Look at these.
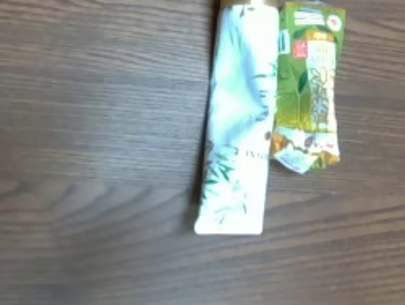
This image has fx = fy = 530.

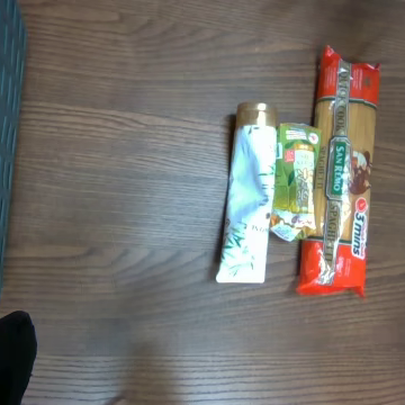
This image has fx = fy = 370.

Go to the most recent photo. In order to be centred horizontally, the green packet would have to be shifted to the left.
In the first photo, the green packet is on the right.
